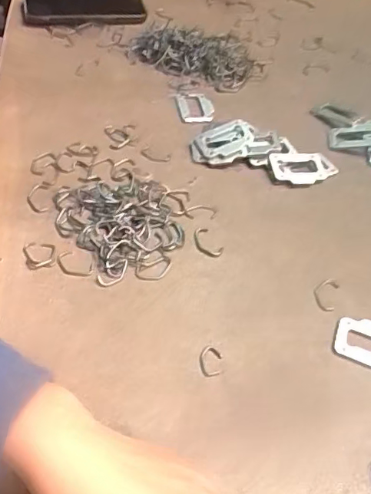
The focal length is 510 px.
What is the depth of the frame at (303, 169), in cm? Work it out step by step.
Edge pixels: (270, 171), (338, 169)
Real size ≈ 6.7 cm
Size in pixels = √((338 − 270)² + (171 − 169)²) = 68 px
Distance from the camera = focal length × real size ÷ size in pixels = 510 × 6.7 ÷ 68 = 50.2 cm
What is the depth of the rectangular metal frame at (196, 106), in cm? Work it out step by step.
Edge pixels: (177, 108), (214, 108)
Real size ≈ 4.1 cm
Size in pixels = 214 − 177 = 37 px
Distance from the camera = focal length × real size ÷ size in pixels = 510 × 4.1 ÷ 37 = 56.5 cm
